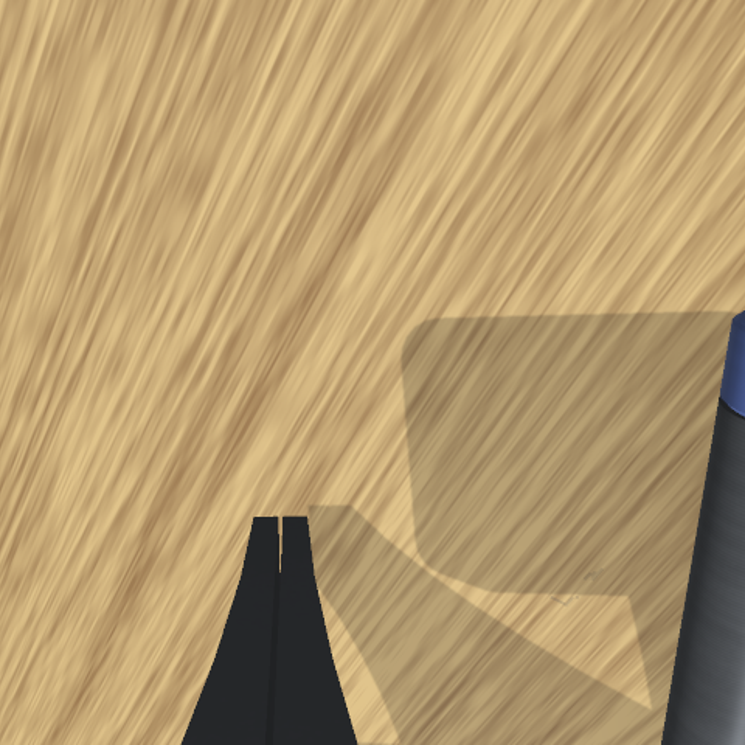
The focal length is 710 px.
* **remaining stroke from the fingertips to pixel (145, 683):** 3.0 centimetres.
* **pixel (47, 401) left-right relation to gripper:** Left.
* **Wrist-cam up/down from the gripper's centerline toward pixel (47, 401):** Up.
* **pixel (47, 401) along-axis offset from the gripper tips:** 2.7 centimetres.
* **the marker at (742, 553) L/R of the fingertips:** Right.
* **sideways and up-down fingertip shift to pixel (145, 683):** 3.1 centimetres left and 5.2 centimetres down.
